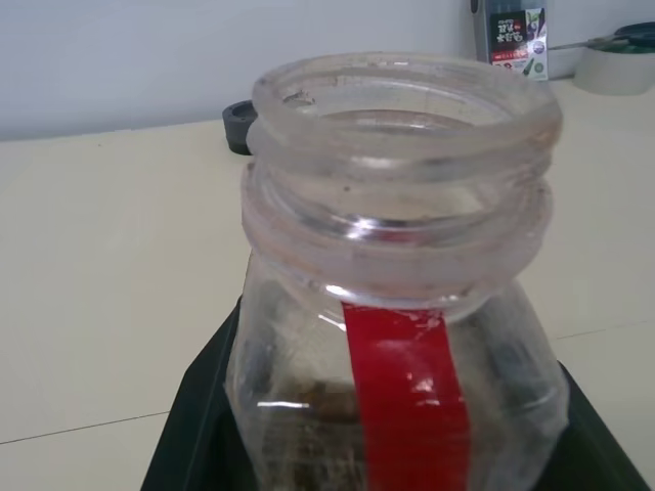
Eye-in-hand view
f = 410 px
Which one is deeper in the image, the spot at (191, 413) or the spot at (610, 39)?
spot at (610, 39)
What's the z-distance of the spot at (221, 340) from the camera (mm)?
78
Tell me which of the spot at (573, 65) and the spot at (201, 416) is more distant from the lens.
spot at (573, 65)
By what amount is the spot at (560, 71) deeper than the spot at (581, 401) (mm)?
473
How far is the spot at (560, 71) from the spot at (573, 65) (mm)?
17
